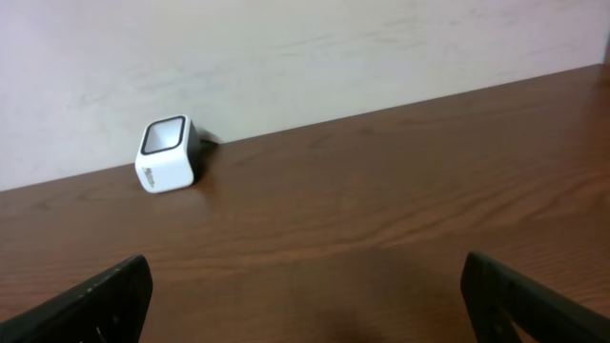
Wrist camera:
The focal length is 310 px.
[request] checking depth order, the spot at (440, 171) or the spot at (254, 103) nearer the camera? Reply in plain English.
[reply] The nearer one is the spot at (440, 171).
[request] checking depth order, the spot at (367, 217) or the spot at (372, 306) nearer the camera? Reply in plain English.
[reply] The nearer one is the spot at (372, 306).
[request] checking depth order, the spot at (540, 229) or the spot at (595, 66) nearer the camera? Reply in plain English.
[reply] The nearer one is the spot at (540, 229).
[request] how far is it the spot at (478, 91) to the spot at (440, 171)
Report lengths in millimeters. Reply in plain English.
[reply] Around 285 millimeters, point to point.
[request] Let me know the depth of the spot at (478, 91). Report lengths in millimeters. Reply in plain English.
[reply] About 587 millimeters from the camera.
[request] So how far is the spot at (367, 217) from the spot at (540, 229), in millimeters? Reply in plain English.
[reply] Straight line: 167 millimeters.
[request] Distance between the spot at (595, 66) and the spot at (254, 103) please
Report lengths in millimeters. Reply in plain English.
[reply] Close to 639 millimeters.
